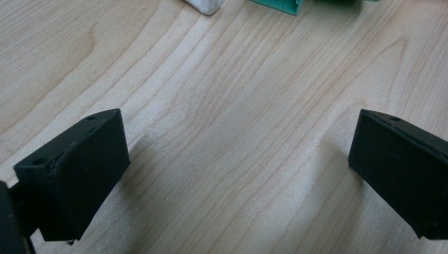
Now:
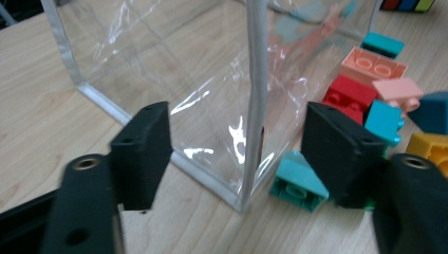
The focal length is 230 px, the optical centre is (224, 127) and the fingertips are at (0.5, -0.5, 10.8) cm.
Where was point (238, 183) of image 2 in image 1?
out of view
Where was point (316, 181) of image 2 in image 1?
out of view
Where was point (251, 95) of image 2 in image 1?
out of view
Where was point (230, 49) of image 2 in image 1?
out of view
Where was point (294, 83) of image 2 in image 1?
out of view
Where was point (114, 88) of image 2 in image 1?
out of view
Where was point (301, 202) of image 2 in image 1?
[284, 4]
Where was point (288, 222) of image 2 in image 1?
[268, 24]
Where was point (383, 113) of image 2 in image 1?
out of view
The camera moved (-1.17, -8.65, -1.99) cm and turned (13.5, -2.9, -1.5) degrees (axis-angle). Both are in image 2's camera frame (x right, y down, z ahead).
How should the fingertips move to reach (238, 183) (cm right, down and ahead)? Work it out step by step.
Same point in image 1: out of view, so can't triangulate
Estimated depth ≈ 16.3 cm
Right of the camera = (x − centre x) × depth / focal length = (238 − 224) × 16.3 / 230 = 1.0 cm
Down from the camera = (y − centre y) × depth / focal length = (183 − 127) × 16.3 / 230 = 4.0 cm
Offset = (right, down, depth) − fingertips = (1.0, 4.0, 16.3) − (0.5, -0.5, 10.8) = (0.5, 4.5, 5.5) cm
Would closing now pinch that exact spot? no
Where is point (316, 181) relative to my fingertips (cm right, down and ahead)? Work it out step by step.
Same point in image 1: out of view, so can't triangulate
Estimated depth ≈ 14.7 cm
Right of the camera = (x − centre x) × depth / focal length = (316 − 224) × 14.7 / 230 = 5.9 cm
Down from the camera = (y − centre y) × depth / focal length = (181 − 127) × 14.7 / 230 = 3.5 cm
Offset = (right, down, depth) − fingertips = (5.9, 3.5, 14.7) − (0.5, -0.5, 10.8) = (5.4, 4.0, 3.9) cm
Would closing now pinch that exact spot? no
